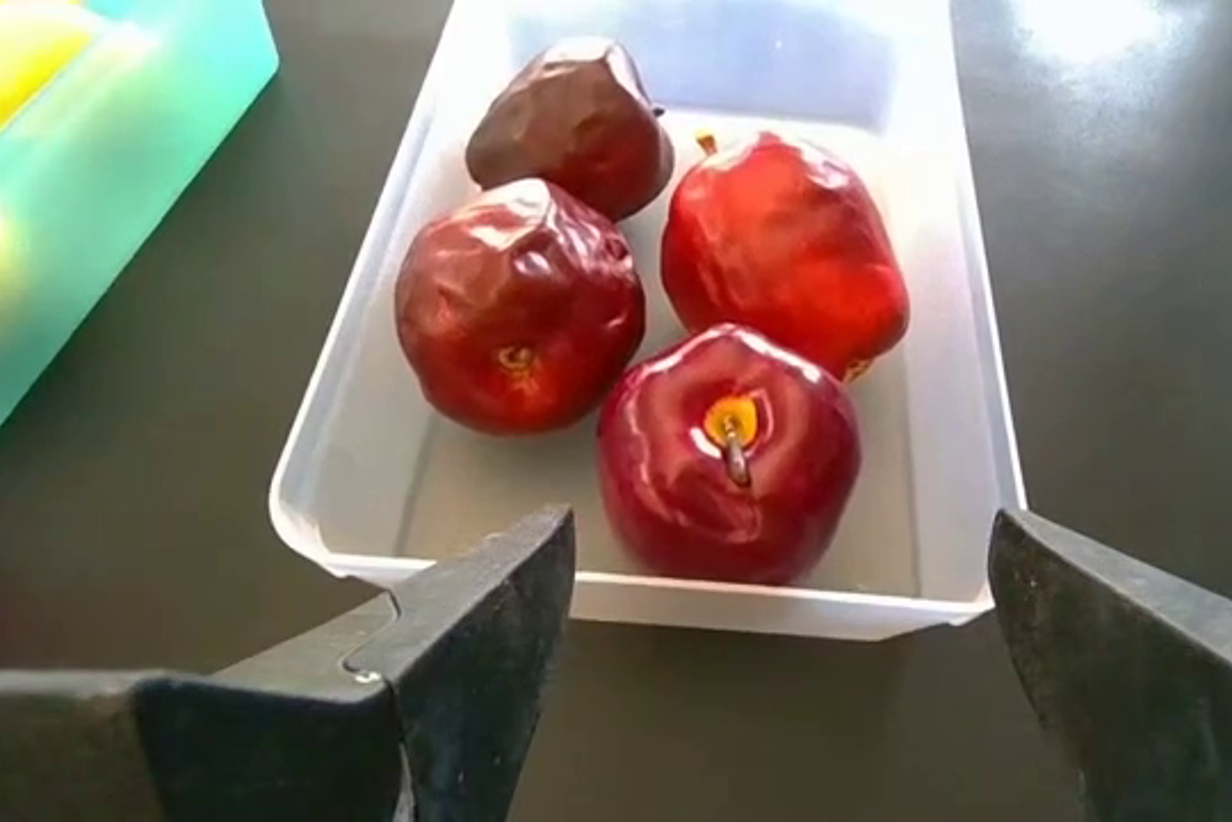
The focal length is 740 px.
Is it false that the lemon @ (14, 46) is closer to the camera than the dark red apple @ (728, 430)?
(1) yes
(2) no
1

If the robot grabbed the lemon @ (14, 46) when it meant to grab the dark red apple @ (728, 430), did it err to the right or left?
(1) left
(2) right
1

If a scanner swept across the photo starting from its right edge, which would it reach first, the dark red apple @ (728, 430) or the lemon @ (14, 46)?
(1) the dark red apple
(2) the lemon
1

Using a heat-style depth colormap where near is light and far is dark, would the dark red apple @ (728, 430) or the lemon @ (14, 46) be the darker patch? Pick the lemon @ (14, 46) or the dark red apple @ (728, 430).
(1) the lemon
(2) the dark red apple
1

